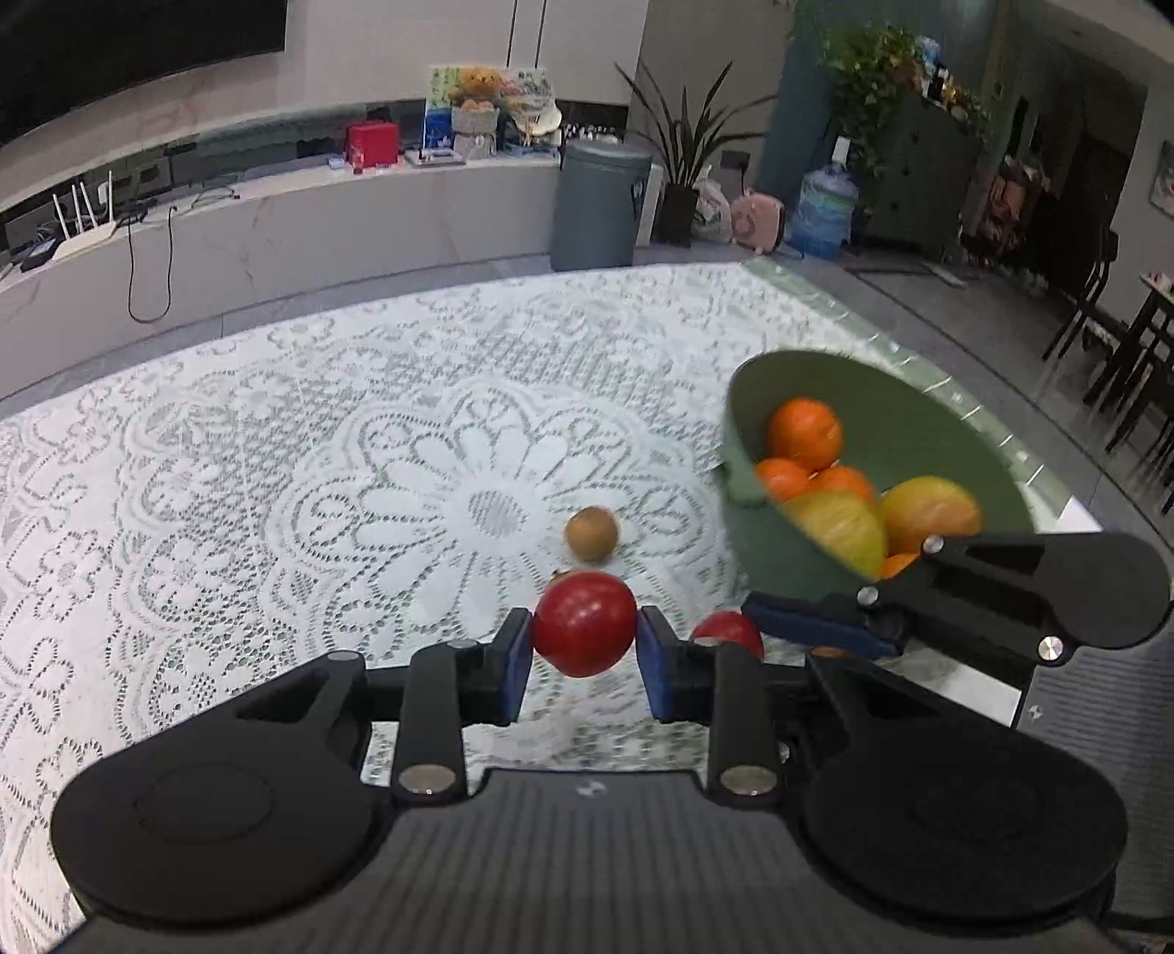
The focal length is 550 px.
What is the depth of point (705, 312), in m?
0.514
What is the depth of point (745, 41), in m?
1.566
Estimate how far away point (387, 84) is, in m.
1.184
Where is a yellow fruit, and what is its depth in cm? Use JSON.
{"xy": [833, 518], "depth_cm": 23.7}
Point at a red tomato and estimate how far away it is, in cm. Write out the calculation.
Pixel: (585, 617)
Endpoints: (555, 666), (615, 577)
Apparent size = √((615 − 555)² + (666 − 577)²) = 107 px
True size ≈ 3.0 cm
Depth = focal length × true size / apparent size = 550 × 3.0 / 107 = 15.4 cm
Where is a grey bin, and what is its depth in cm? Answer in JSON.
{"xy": [605, 177], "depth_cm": 129.0}
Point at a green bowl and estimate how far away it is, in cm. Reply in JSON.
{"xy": [899, 435], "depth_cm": 32.2}
